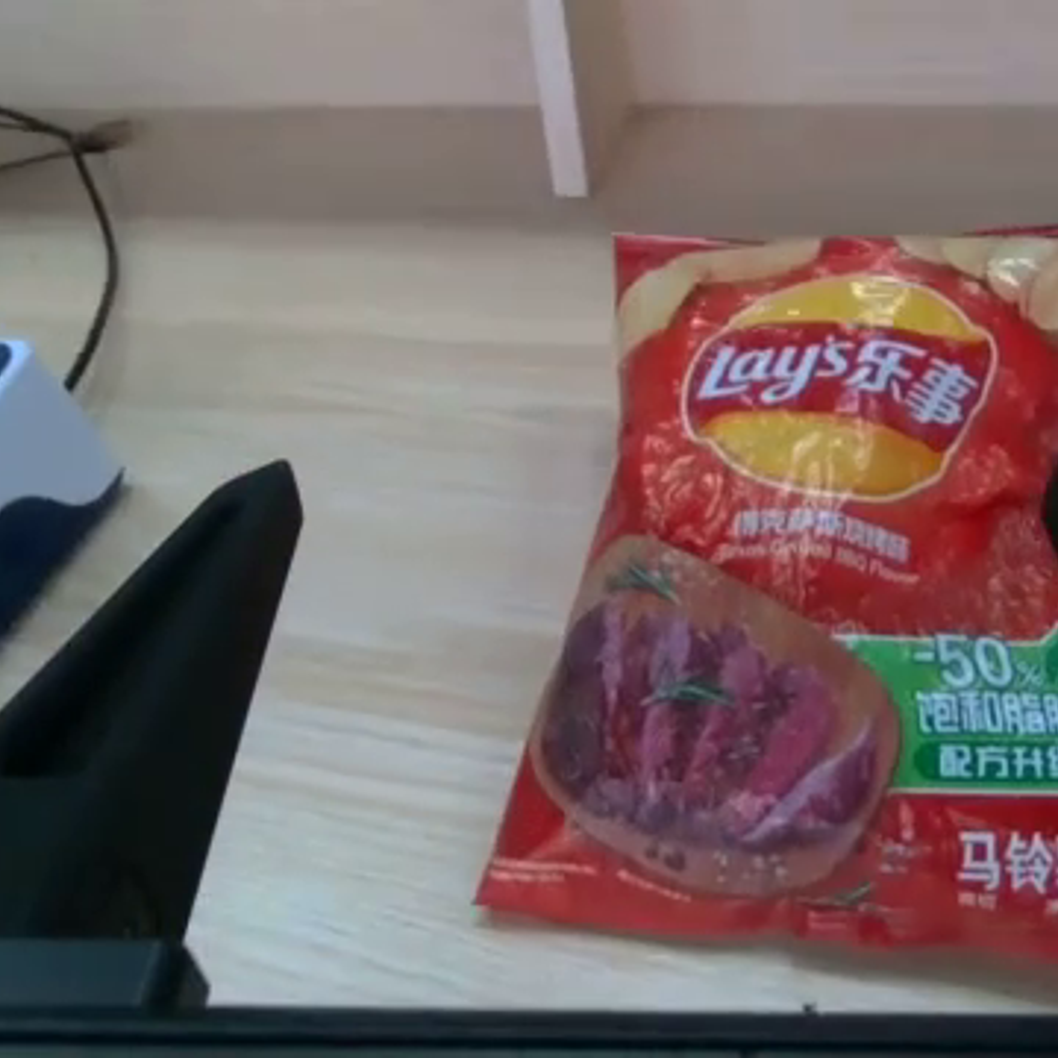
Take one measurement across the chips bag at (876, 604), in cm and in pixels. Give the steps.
Actual size ≈ 18.3 cm
Edge pixels: (848, 940), (908, 238)
Size in pixels = √((908 - 848)² + (940 - 238)²) = 705 px
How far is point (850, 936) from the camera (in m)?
0.212
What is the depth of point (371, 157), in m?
0.548
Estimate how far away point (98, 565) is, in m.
0.352
